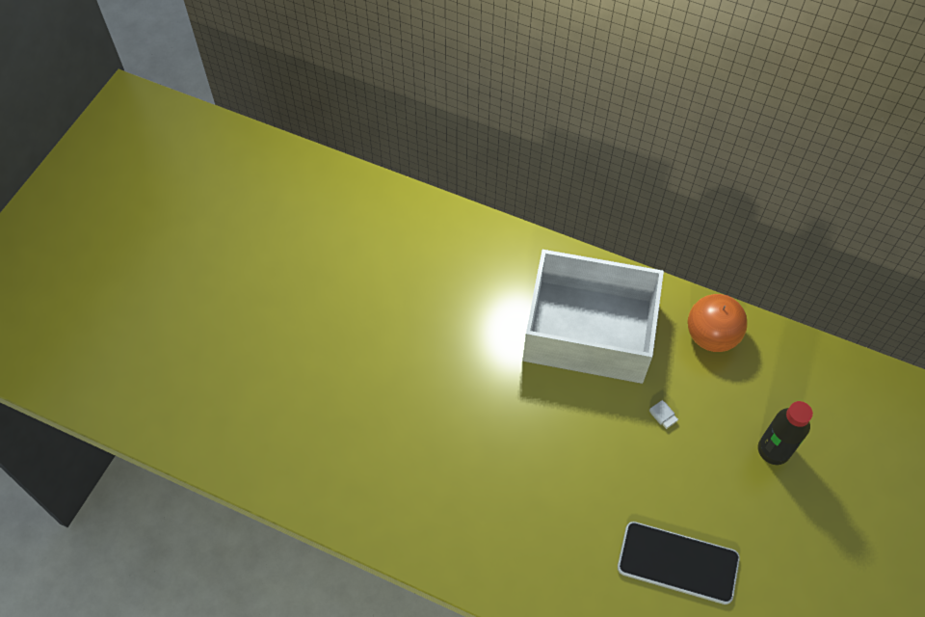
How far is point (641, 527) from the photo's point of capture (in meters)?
1.370

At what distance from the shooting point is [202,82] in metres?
2.824

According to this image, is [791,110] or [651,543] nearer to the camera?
[651,543]

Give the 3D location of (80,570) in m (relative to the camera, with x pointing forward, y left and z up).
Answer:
(2.161, 0.796, -0.545)

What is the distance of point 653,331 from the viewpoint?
1431 millimetres

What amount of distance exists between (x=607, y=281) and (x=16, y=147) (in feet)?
3.048

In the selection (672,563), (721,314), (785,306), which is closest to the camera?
(672,563)

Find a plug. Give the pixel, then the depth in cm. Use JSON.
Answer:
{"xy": [663, 415], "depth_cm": 144.7}

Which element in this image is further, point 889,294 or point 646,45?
point 889,294

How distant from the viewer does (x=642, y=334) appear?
1520 mm

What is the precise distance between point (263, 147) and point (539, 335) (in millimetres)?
586

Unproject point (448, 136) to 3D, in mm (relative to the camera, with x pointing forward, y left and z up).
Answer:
(1910, 26, 317)

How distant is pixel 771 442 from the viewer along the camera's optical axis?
54.49 inches

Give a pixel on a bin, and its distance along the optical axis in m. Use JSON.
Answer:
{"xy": [593, 316], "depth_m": 1.534}

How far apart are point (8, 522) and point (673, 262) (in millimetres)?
1490

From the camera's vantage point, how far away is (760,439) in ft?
4.694

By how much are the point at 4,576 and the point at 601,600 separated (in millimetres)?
1410

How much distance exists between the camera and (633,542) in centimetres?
136.0

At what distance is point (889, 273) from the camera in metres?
1.701
